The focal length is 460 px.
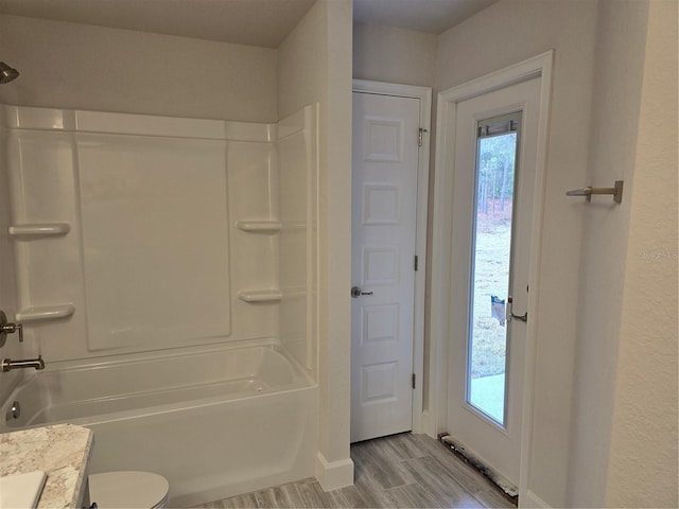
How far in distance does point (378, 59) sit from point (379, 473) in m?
2.37

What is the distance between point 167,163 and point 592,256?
7.60ft

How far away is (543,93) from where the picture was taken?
202 centimetres

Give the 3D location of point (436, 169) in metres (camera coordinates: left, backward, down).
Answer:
(-0.59, -2.81, -0.52)

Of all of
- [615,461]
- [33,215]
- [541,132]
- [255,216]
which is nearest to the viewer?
[615,461]

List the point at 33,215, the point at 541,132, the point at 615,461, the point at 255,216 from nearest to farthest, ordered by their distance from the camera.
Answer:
the point at 615,461, the point at 541,132, the point at 33,215, the point at 255,216

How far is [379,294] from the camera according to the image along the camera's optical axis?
9.37 feet

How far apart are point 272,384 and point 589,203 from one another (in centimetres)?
206

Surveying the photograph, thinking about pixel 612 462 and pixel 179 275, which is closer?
pixel 612 462

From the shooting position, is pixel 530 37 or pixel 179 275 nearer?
pixel 530 37

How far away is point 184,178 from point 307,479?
6.18 feet

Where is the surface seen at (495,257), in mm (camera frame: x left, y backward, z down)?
(-847, -2488, 14)

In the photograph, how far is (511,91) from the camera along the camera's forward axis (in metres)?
2.30

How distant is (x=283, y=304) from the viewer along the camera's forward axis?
117 inches

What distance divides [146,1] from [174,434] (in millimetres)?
2104

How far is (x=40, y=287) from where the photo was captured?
2555mm

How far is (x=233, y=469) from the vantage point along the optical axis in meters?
2.35

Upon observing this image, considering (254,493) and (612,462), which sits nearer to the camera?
(612,462)

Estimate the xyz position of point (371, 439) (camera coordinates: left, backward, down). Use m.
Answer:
(-0.21, -2.93, 1.18)

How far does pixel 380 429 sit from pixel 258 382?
2.77 ft

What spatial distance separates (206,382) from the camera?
2.93 metres

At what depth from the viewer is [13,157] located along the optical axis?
2441 mm

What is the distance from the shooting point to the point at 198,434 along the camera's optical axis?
2.25 m
